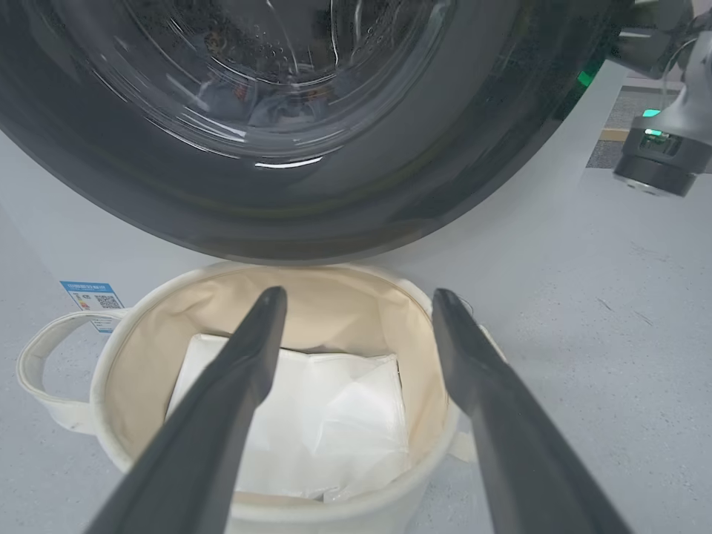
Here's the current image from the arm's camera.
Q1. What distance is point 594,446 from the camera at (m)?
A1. approx. 0.456 m

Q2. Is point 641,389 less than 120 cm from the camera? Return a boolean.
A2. true

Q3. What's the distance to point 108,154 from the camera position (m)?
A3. approx. 0.317 m

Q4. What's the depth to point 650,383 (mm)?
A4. approx. 527 mm

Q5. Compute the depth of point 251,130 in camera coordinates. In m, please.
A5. approx. 0.353 m

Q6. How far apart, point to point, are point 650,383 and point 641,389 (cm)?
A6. approx. 2.3 cm

